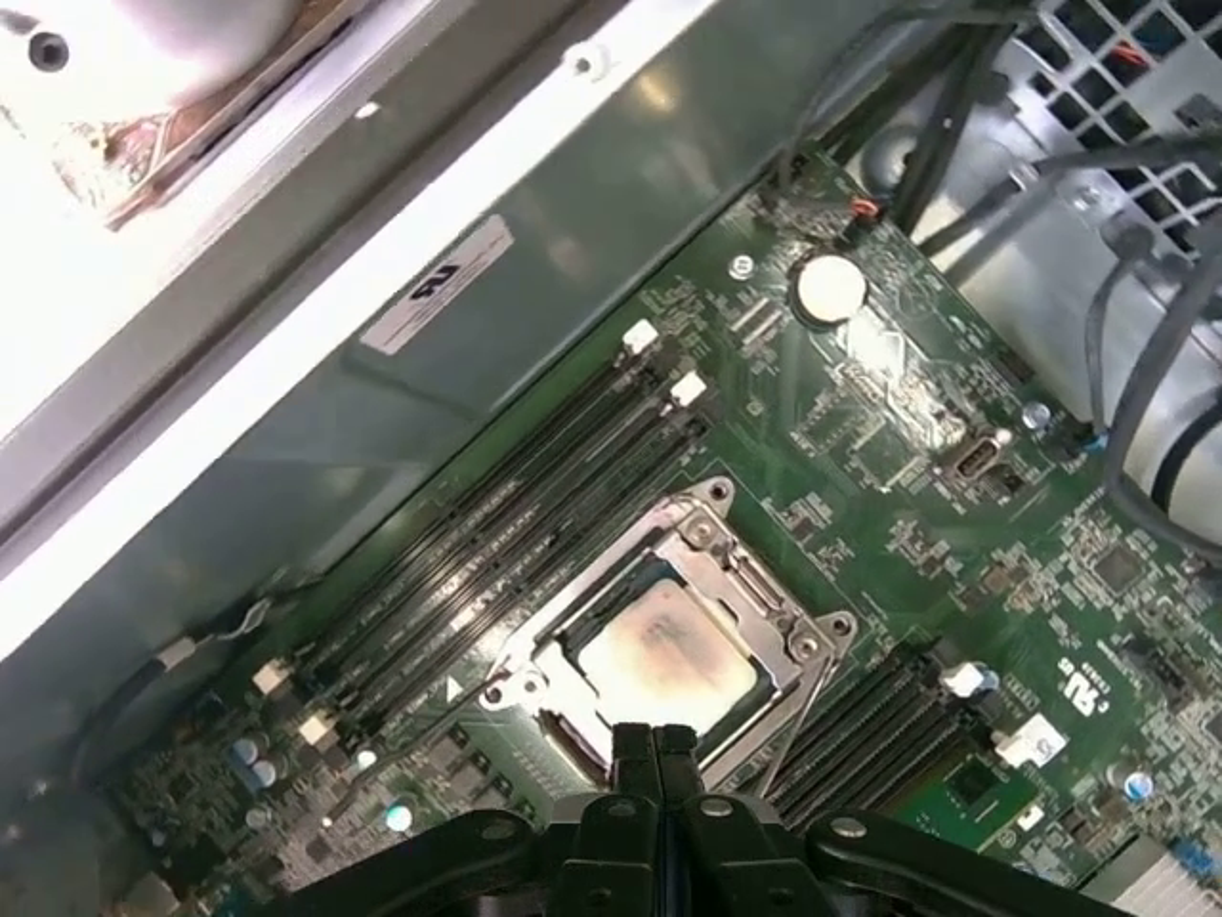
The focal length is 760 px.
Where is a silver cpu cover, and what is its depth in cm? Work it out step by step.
Location: (673, 629)
Edges: (565, 754), (768, 571)
Size in pixels = √((768 − 565)² + (754 − 571)²) = 273 px
Physical size ≈ 8.2 cm
Depth = focal length × physical size ÷ size in pixels = 760 × 8.2 ÷ 273 = 22.8 cm
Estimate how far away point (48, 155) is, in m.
0.257
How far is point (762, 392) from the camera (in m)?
0.233
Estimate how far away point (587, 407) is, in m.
0.233
